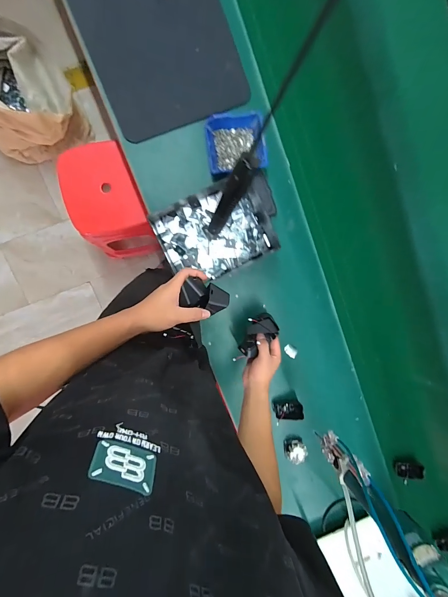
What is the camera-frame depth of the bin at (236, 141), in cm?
63.5
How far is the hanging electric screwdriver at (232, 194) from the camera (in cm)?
52.8
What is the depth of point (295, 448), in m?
0.721
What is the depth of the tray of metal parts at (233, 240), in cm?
66.0
